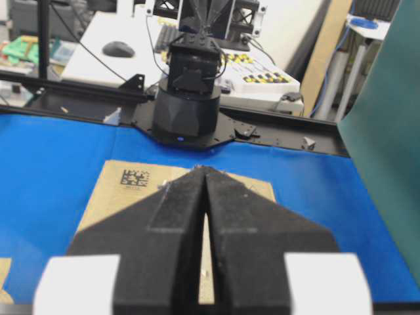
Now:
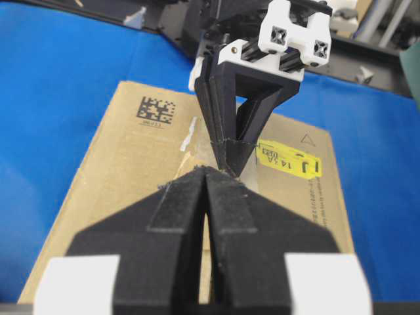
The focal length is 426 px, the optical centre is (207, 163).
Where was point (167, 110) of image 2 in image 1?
[143, 177]
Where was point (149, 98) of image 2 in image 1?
[129, 170]
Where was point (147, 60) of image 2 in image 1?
[125, 149]
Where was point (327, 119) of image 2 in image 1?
[278, 180]
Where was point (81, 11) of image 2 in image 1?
[66, 115]
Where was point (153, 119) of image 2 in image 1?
[133, 184]
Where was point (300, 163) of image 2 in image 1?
hidden
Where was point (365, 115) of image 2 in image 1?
[311, 174]
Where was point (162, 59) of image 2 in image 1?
[137, 146]
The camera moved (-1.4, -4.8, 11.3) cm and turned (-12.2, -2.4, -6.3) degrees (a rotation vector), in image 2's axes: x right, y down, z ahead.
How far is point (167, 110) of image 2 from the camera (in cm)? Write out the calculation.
Match in image 1: (143, 177)
Lens distortion: small
Corrected for the turn = (143, 177) rotated by (12.2, 2.4, 6.3) degrees = (164, 80)
Parallax in y = 80 - 110 = -30 px
Pixels from centre = 80 - 163 = -83 px
Depth = (focal length * move down - pixels from centre * move ahead) / parallax = (426 * (-4.8) - (-83) * 11.3) / (-30) = (-2044.8 - (-937.9)) / (-30) = -1106.9 / (-30) = 36.9 cm
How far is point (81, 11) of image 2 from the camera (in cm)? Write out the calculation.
Match in image 1: (66, 115)
Lens distortion: small
Corrected for the turn = (66, 115) rotated by (12.2, 2.4, 6.3) degrees = (90, 6)
Parallax in x = 90 - 81 = 9 px, too small to triangulate
Depth by eye ≈ 69.0 cm
